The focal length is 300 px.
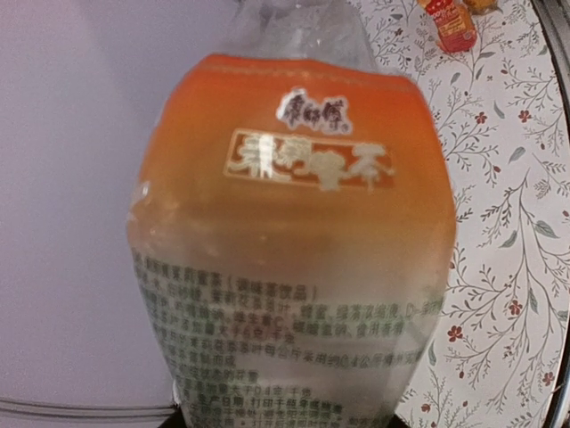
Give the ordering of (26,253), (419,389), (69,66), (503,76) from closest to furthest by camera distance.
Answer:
1. (419,389)
2. (503,76)
3. (26,253)
4. (69,66)

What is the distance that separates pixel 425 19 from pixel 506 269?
1.454 ft

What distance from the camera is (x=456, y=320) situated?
0.298m

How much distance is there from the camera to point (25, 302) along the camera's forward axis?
0.428 m

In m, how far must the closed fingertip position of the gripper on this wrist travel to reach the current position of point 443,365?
0.301

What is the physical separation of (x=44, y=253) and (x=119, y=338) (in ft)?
0.815

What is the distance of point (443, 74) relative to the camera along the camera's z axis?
390 mm

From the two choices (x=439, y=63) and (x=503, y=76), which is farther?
(x=439, y=63)

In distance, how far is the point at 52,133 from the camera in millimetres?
474

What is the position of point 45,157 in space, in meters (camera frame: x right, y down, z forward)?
(-0.465, -0.104, 0.467)

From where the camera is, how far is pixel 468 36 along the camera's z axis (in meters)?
0.335

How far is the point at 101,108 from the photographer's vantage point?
0.547 m

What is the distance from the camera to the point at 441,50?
1.314 ft

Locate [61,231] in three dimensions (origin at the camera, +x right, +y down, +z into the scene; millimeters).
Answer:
(-438, 42, 492)

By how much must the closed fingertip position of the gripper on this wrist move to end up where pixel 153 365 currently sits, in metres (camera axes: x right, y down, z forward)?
(-0.310, 0.321, 0.529)

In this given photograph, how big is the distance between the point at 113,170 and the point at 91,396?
1.684 feet

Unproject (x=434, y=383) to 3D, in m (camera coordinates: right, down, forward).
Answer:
(0.180, 0.205, 0.288)

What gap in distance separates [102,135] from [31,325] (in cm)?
42.5

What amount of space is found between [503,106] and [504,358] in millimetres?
312

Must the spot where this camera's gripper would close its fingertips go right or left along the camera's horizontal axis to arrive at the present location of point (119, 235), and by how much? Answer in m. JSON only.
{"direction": "left", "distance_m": 0.347}

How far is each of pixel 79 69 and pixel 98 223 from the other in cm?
33.3

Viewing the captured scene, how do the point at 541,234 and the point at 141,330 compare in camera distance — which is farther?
the point at 141,330

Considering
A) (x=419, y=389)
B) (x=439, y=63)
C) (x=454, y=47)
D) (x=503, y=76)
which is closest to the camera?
(x=419, y=389)

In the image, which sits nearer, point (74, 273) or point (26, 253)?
point (26, 253)

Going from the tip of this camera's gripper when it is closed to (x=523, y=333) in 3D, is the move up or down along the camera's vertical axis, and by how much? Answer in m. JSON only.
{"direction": "down", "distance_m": 0.082}

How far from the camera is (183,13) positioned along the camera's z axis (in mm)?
671

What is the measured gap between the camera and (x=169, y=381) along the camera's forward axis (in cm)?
64.8
